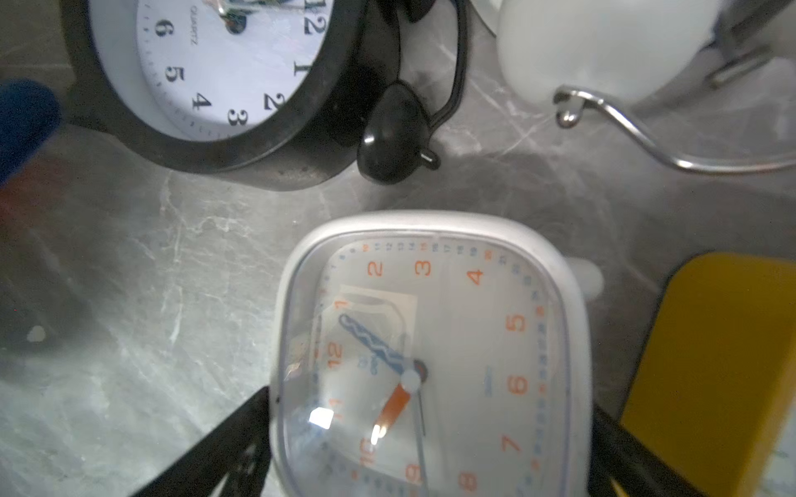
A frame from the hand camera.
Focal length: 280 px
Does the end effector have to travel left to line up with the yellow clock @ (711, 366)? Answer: no
